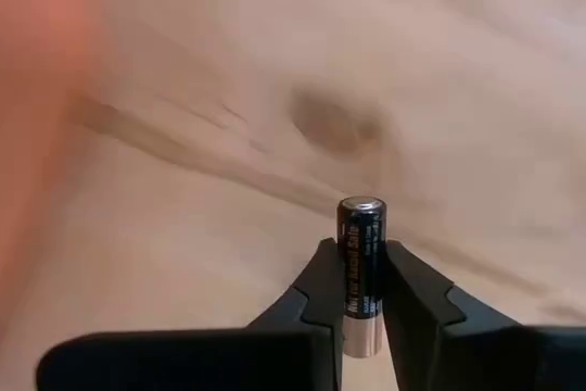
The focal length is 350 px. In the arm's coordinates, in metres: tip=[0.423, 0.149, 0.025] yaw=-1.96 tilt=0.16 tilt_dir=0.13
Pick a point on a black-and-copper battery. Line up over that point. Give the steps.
Black-and-copper battery: pixel (361, 212)
Going straight down, the gripper lands at: (367, 255)
Offset right in the picture ≈ -0.002 m
Offset up in the picture ≈ 0.018 m
Picture right, in the arm's axes = (cos(yaw), sin(yaw)) = (cos(-1.96), sin(-1.96)) = (-0.379, -0.925)
Picture up, in the arm's axes = (-sin(yaw), cos(yaw)) = (0.925, -0.379)
Move = offset right × picture right + offset up × picture up = -0.002 × (-0.379, -0.925) + 0.018 × (0.925, -0.379) = (0.017, -0.005) m
Goal = tip + move = (0.423, 0.149) + (0.017, -0.005) = (0.440, 0.144) m
Distance to move = √(0.017² + (-0.005)²) = 0.018 m
Lined up before the move (within 0.02 m)? 0.018 < 0.02, so yes
